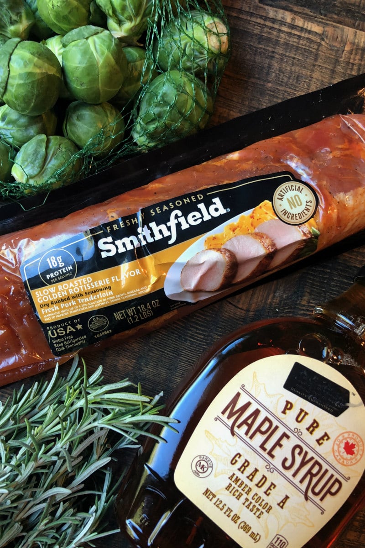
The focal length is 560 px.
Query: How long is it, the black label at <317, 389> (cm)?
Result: 2.8
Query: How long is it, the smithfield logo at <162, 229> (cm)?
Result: 6.0
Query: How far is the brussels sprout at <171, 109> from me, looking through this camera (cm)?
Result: 26.8
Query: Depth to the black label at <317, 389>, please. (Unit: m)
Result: 0.234
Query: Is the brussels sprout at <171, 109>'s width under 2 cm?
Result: no
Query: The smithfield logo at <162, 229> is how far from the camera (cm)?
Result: 25.6
